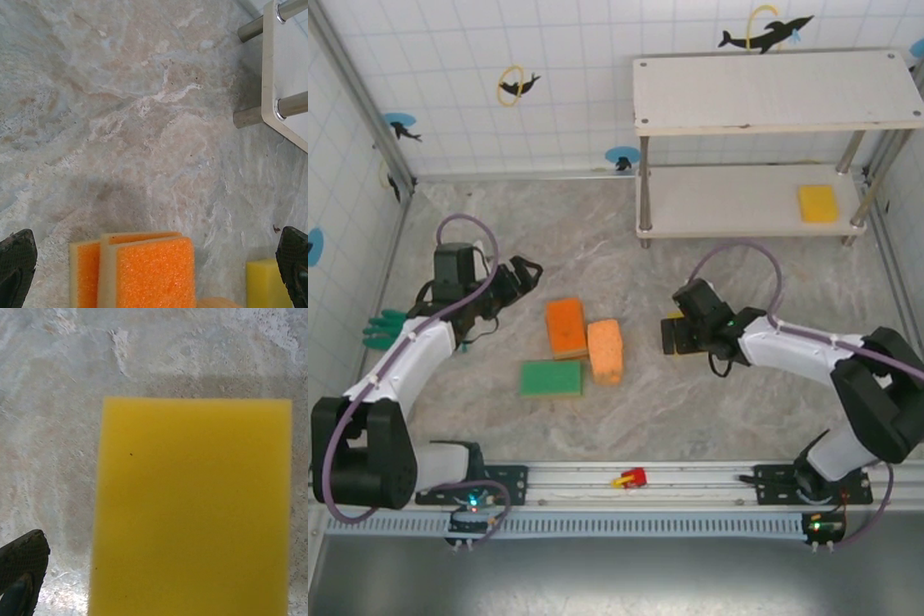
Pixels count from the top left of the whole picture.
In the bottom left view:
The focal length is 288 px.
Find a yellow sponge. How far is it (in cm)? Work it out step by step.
Position in the image: (191, 506)
Edge pixels: (96, 506), (289, 509)
Span in the image = √((289 - 96)² + (509 - 506)²) = 193 px
Physical span ≈ 6.7 cm
Distance from the camera = focal length × physical span / span in the image = 288 × 6.7 / 193 = 10.0 cm
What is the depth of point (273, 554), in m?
0.10
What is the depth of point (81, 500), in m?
0.14
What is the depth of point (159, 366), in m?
0.14
